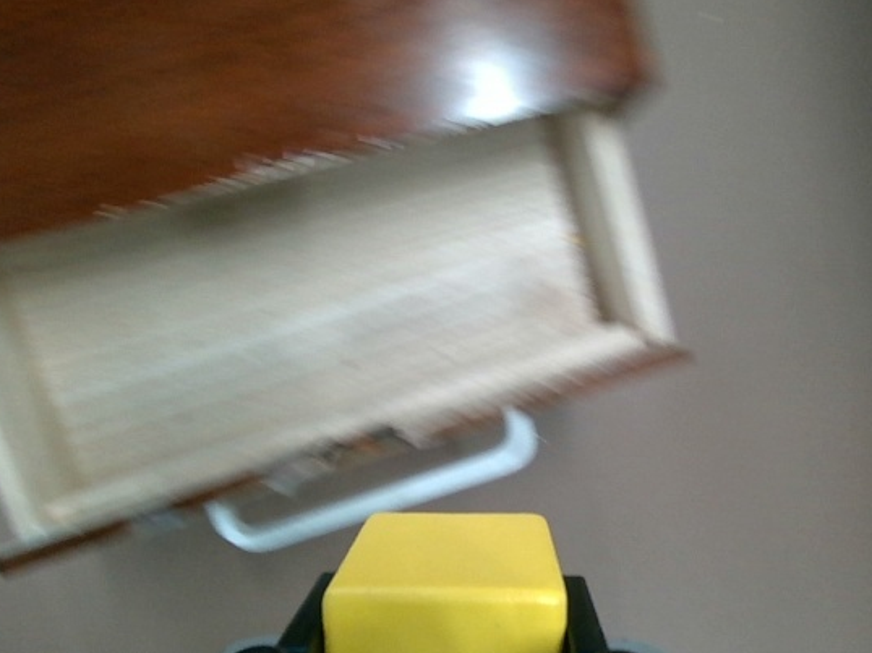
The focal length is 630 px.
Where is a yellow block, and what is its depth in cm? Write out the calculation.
Pixel: (446, 605)
Opposite edges: (324, 640), (561, 640)
Apparent size = 561 - 324 = 237 px
Physical size ≈ 4.9 cm
Depth = focal length × physical size / apparent size = 630 × 4.9 / 237 = 13.0 cm
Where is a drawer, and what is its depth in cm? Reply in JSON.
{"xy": [320, 302], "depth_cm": 34.5}
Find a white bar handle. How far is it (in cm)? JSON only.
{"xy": [500, 460], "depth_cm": 33.2}
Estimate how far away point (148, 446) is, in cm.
33.6
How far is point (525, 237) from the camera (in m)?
0.361
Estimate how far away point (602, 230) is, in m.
0.348
